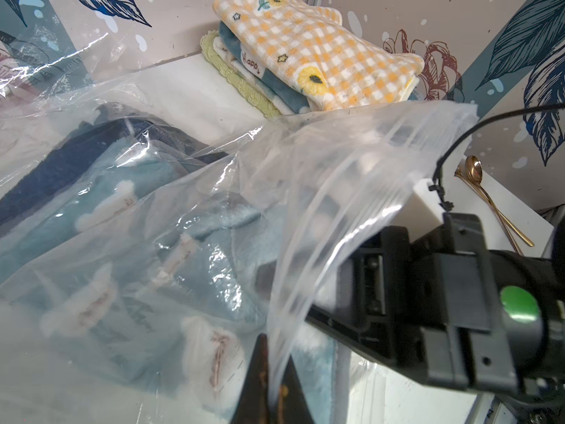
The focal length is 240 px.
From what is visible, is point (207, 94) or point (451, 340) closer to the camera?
point (451, 340)

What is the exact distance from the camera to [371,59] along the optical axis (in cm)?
38.1

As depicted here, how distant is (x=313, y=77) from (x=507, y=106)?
43.5cm

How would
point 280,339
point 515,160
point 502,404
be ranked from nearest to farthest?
point 280,339
point 502,404
point 515,160

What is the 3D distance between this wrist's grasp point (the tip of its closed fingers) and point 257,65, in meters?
0.408

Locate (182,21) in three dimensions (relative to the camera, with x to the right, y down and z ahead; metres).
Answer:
(-0.207, -0.368, 0.469)

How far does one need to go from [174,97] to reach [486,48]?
1.964ft

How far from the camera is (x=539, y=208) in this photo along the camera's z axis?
1.785ft

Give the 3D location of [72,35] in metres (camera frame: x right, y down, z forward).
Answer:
(-0.348, -0.273, 0.366)

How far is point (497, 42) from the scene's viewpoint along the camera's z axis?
1.514 ft

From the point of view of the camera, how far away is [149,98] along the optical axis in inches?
15.79

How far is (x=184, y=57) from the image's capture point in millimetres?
474

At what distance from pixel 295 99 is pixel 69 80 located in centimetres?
38.7

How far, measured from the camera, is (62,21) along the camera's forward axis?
0.349m

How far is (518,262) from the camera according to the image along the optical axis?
13.6 centimetres

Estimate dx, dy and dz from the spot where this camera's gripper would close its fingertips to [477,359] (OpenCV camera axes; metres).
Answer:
(0.080, 0.004, 0.000)

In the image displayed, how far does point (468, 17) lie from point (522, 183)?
1.114 feet

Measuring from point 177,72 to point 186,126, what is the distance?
140 millimetres

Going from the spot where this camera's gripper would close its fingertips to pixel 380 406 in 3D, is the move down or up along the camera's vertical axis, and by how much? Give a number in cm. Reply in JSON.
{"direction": "down", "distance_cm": 15.5}

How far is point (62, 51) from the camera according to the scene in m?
0.368

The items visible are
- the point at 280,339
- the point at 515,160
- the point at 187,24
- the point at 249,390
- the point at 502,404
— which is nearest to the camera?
the point at 249,390

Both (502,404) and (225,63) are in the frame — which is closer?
(502,404)

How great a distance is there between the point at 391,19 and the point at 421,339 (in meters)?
0.672

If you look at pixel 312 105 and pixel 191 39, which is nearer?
pixel 312 105

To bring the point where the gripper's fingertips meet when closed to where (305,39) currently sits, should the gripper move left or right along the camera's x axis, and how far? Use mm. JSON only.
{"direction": "right", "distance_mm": 41}

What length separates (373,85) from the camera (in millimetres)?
364

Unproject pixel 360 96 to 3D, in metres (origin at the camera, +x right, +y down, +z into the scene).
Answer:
(0.114, -0.160, 0.358)
